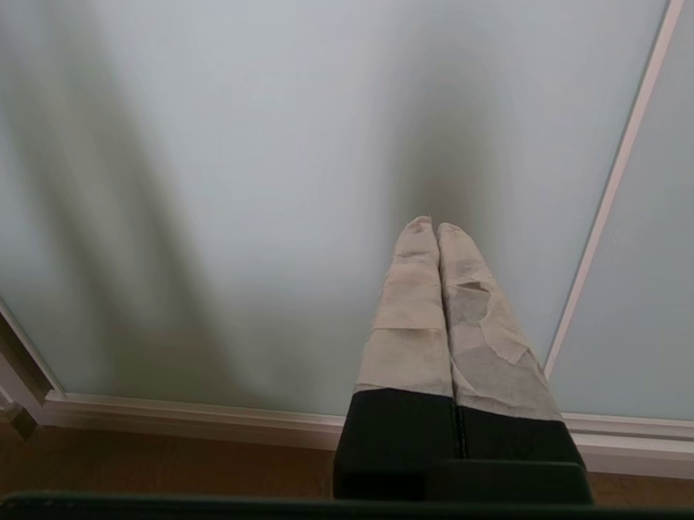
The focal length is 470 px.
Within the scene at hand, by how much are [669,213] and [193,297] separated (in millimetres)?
598

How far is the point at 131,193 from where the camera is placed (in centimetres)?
56.2

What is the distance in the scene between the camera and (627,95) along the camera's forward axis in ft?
1.352

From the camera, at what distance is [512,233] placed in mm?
523

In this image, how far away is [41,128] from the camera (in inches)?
20.69

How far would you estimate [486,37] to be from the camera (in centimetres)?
40.3

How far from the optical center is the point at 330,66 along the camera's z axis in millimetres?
440

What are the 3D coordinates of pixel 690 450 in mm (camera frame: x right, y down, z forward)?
(587, 327, 734)

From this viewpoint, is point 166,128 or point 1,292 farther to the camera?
point 1,292

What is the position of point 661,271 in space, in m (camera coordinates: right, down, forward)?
(0.381, 0.014, 0.526)

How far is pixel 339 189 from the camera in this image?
51.8 centimetres

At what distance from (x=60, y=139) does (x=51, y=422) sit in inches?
23.93

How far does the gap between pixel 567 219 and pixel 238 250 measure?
0.393m

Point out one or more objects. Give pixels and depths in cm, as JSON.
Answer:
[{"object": "sliding wardrobe door", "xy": [250, 180], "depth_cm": 52.8}]

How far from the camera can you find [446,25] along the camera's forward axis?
403 mm

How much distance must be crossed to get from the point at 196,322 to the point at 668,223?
24.41 inches

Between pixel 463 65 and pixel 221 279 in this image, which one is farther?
pixel 221 279

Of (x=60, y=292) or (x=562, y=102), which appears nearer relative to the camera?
(x=562, y=102)
